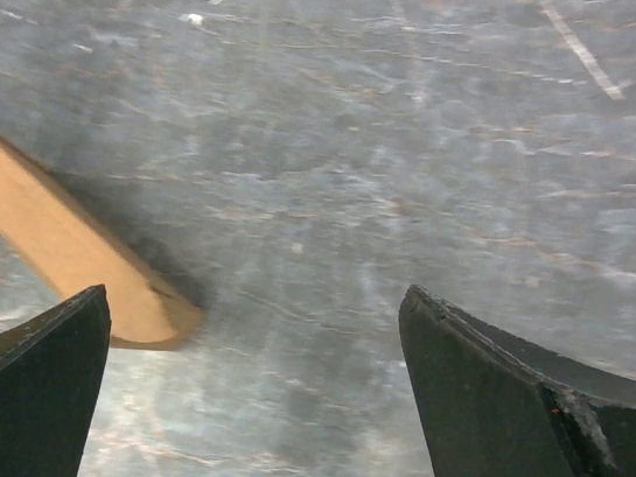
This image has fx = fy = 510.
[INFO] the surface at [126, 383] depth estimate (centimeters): 26
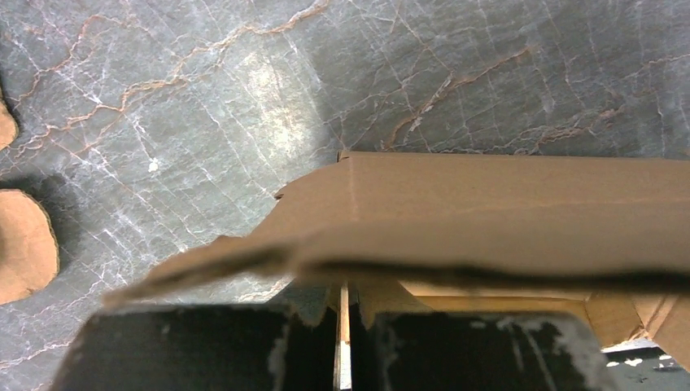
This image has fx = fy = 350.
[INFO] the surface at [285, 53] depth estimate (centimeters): 13
